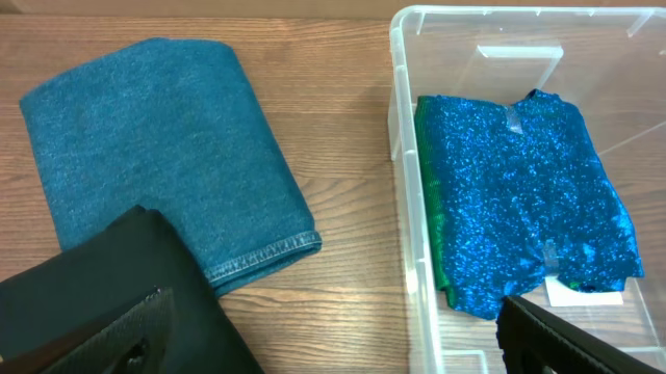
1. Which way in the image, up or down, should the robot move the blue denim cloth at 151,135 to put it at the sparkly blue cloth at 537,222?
down
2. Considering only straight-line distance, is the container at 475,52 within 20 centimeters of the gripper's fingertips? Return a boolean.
false
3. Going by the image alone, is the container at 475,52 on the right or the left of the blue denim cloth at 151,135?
right
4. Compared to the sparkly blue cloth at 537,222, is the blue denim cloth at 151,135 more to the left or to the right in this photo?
left
